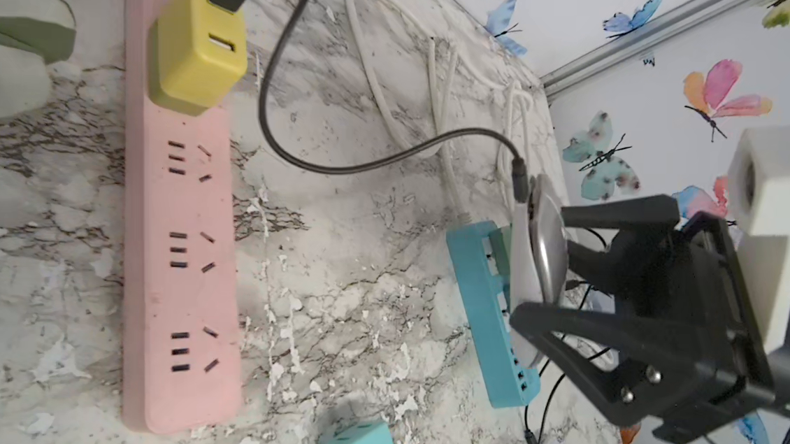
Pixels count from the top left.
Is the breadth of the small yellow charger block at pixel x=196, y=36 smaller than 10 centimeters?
Yes.

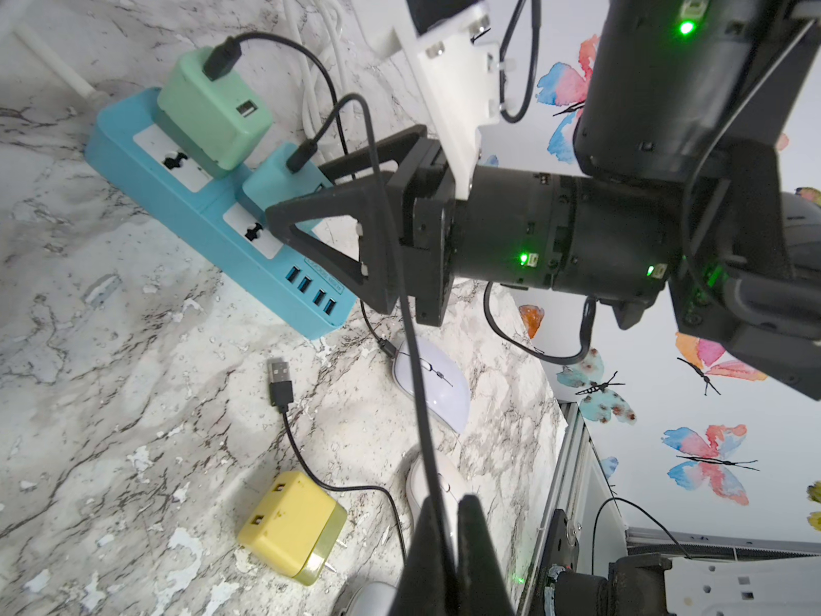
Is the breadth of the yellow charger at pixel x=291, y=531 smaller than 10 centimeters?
Yes.

